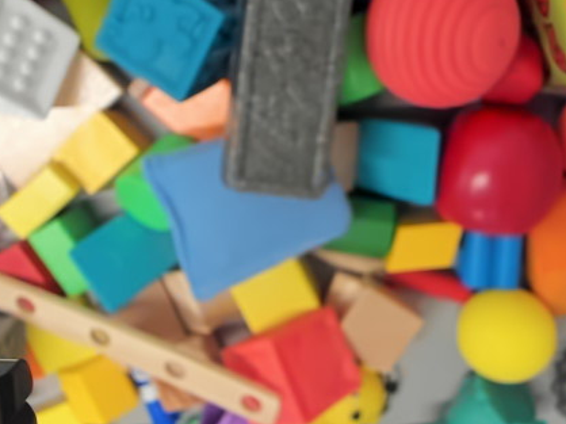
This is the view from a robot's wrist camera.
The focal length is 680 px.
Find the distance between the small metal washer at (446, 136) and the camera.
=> not in this picture
How far is the spot at (550, 327) to the spot at (328, 320)?
=> ~14.0 cm
Locate a red block and estimate the distance from the camera (centimetres).
=> (295, 365), 40.3 cm
How far from the camera would you say the spot at (140, 199) is?
=> ~41.3 cm
